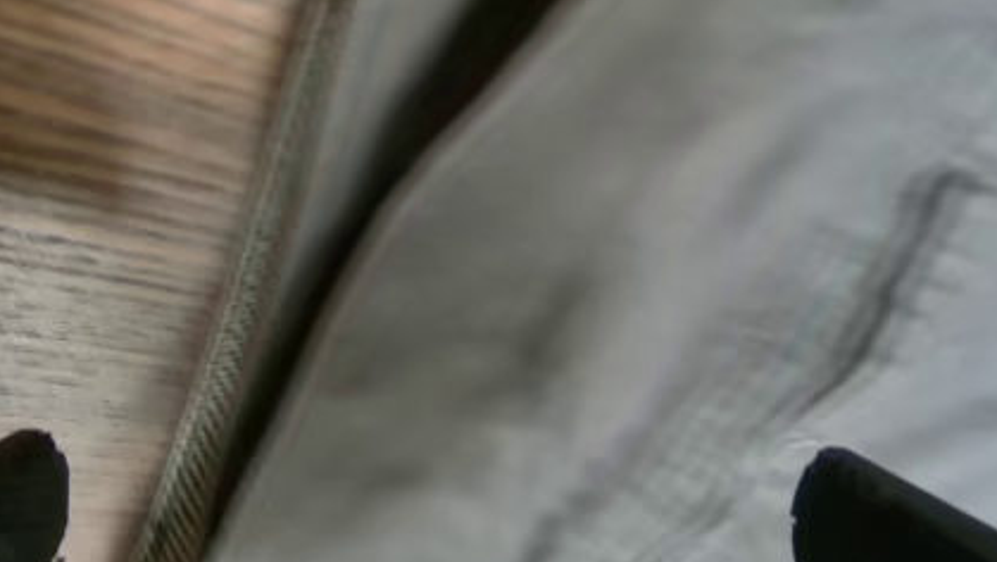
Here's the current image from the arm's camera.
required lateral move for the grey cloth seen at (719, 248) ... right
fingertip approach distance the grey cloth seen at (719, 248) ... 6.5 cm
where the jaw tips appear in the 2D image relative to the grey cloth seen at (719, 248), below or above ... below
